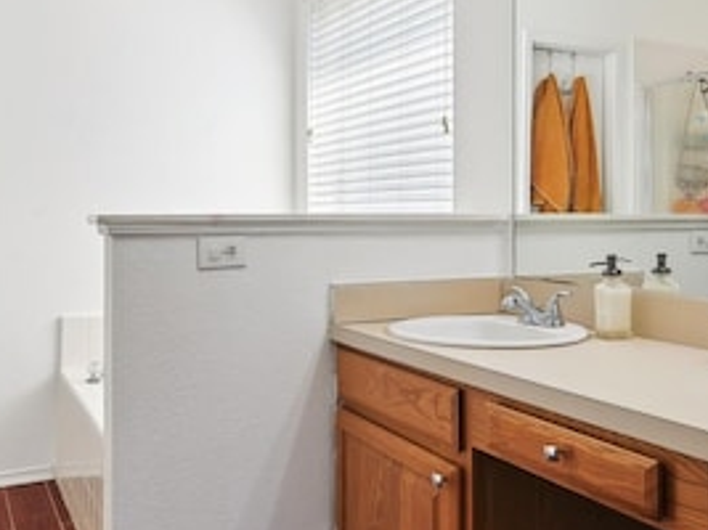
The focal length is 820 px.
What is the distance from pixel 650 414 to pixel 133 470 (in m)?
1.25

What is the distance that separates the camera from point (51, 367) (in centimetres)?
338

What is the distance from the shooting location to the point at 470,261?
2.41 meters

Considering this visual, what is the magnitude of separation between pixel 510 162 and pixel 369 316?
2.10 feet

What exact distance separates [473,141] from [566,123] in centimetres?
41

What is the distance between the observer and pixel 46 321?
3.36 metres

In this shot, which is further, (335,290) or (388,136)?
(388,136)

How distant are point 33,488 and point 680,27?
2872 mm

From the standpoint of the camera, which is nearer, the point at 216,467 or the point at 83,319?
the point at 216,467

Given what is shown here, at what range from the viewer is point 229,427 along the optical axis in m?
2.10

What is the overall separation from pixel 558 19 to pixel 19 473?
268 cm

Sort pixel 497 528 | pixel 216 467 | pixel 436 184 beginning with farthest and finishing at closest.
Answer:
pixel 436 184
pixel 216 467
pixel 497 528

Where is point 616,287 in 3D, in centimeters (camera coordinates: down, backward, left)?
(5, -199, -63)

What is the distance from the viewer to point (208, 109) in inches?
143

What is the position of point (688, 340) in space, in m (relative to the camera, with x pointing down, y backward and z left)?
(0.17, -1.90, -0.76)

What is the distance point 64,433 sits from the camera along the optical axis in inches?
122

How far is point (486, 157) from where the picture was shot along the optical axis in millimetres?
2534

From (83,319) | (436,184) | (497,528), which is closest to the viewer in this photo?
(497,528)

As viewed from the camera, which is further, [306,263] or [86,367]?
[86,367]

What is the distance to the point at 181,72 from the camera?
11.7ft

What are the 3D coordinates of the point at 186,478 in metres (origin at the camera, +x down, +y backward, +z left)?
(0.52, -2.06, 0.41)

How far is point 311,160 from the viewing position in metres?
3.73

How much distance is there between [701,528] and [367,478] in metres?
0.99
